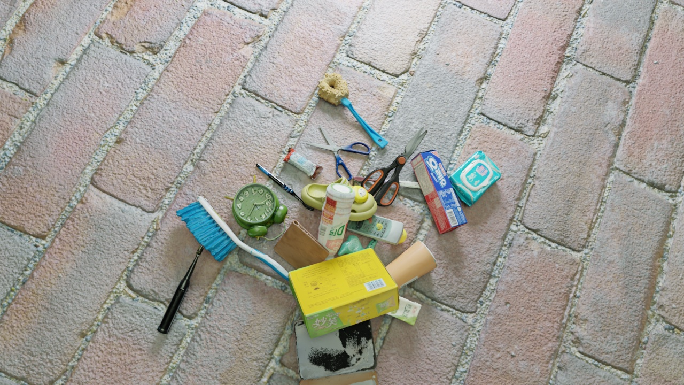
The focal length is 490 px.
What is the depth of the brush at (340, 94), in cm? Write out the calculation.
Edges: (318, 84), (387, 142)
Actual size parallel to the image plane ~ 23.9 cm
Size in pixels = sqrt((387 - 318)**2 + (142 - 84)**2) = 90 px
Distance from the camera = focal length * actual size / size in pixels = 490 * 23.9 / 90 = 130.1 cm
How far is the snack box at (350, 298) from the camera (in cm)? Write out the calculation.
Edges: (299, 305), (390, 275)
Actual size parallel to the image plane ~ 21.4 cm
Size in pixels = sqrt((390 - 299)**2 + (305 - 275)**2) = 96 px
Distance from the camera = focal length * actual size / size in pixels = 490 * 21.4 / 96 = 109.2 cm
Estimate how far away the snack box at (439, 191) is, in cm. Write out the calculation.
Edges: (421, 152), (454, 229)
Actual size parallel to the image plane ~ 21.1 cm
Size in pixels = sqrt((454 - 421)**2 + (229 - 152)**2) = 84 px
Distance from the camera = focal length * actual size / size in pixels = 490 * 21.1 / 84 = 123.1 cm
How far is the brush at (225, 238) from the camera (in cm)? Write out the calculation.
Edges: (196, 201), (286, 280)
Actual size parallel to the image plane ~ 28.1 cm
Size in pixels = sqrt((286 - 196)**2 + (280 - 201)**2) = 120 px
Distance from the camera = focal length * actual size / size in pixels = 490 * 28.1 / 120 = 114.7 cm
